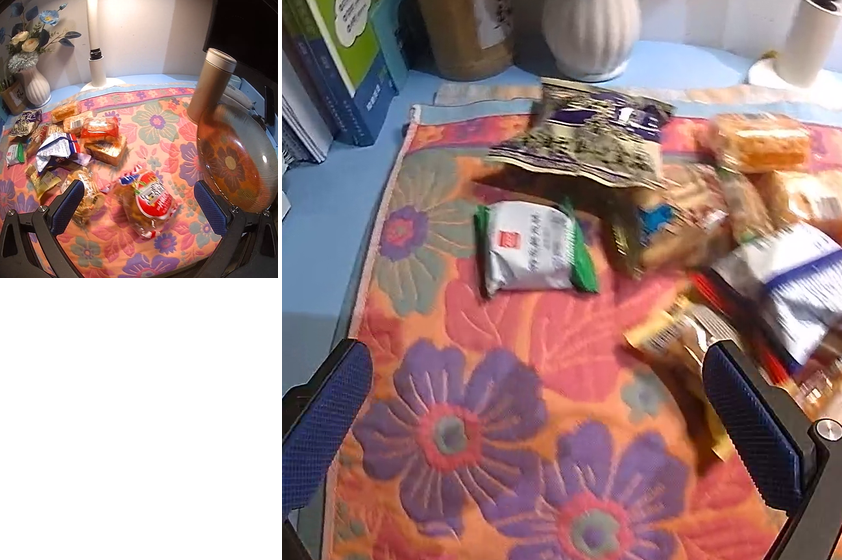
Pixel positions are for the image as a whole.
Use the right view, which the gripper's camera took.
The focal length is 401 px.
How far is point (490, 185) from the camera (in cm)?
29.3
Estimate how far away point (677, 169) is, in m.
0.27
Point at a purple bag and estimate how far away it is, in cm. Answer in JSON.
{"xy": [588, 140], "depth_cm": 24.9}
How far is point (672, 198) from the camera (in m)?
0.24
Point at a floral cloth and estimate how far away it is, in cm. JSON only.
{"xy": [504, 471], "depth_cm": 18.5}
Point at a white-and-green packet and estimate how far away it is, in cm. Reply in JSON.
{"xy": [533, 250], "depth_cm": 23.8}
